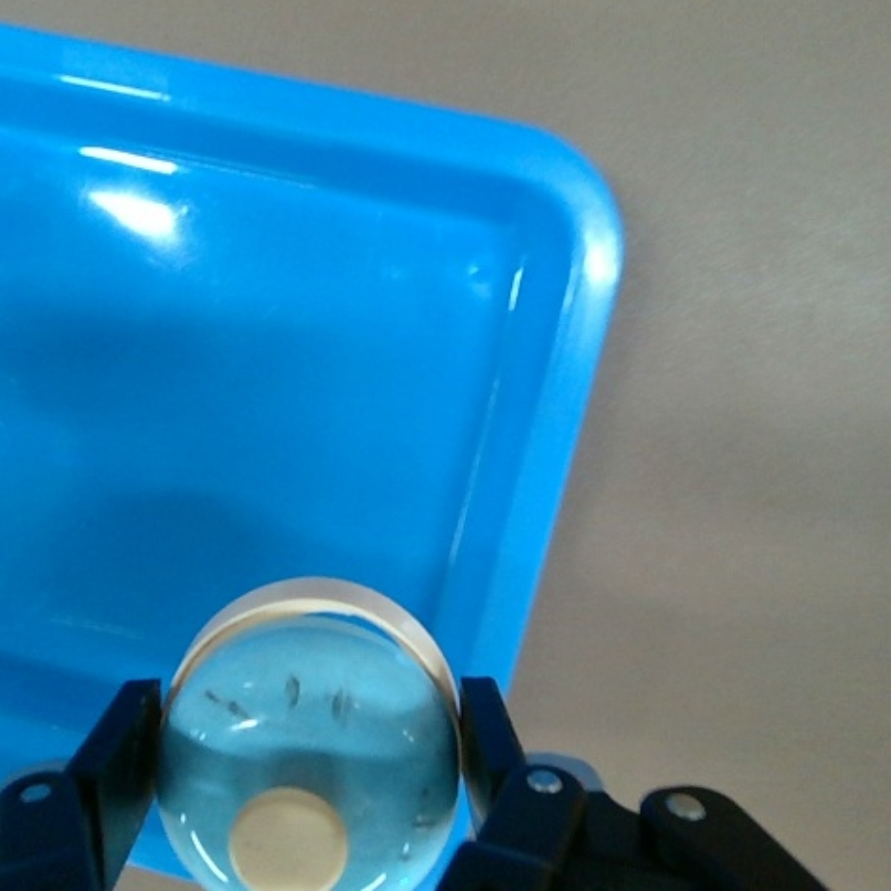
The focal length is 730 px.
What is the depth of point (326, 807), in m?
0.12
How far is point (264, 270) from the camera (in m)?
0.24
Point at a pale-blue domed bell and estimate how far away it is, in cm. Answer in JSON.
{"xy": [311, 735], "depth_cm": 12.3}
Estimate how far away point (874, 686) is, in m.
0.25
